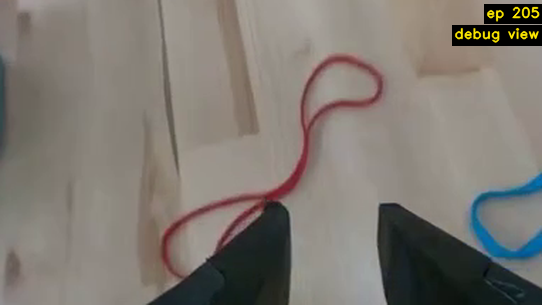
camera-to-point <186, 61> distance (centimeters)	26
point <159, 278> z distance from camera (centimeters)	21
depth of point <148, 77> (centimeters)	26
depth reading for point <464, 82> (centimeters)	24
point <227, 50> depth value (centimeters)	26
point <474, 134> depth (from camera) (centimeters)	23
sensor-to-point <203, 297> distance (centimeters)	6
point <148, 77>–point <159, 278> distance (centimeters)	11
